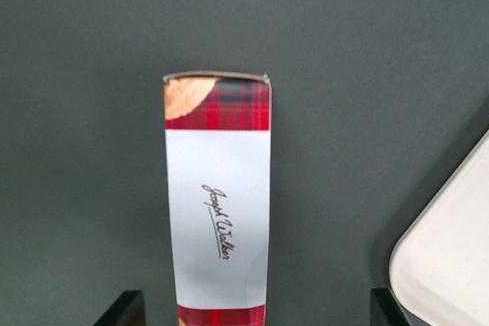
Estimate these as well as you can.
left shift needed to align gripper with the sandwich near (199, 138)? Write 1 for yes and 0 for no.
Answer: not visible
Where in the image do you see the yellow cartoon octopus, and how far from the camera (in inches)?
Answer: can't see any yellow cartoon octopus
